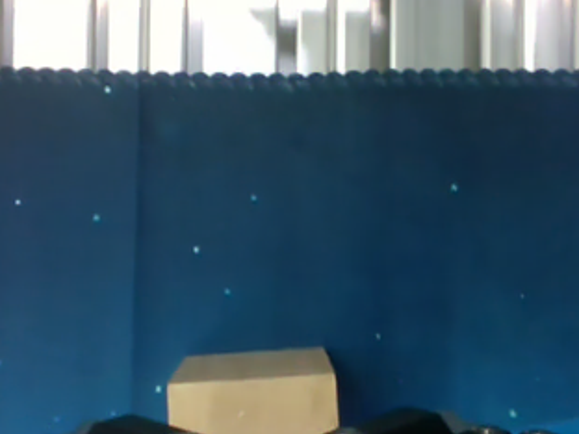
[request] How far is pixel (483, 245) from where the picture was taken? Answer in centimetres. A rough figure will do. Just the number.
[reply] 35
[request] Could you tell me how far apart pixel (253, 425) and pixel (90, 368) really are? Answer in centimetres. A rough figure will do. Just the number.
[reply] 9
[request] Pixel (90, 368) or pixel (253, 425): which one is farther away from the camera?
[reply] pixel (90, 368)
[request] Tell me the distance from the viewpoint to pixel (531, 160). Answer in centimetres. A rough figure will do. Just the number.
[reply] 35
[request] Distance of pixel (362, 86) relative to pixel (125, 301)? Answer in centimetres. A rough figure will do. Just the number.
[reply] 13
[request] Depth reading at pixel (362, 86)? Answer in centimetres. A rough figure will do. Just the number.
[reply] 35
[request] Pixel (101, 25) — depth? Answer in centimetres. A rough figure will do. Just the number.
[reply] 35
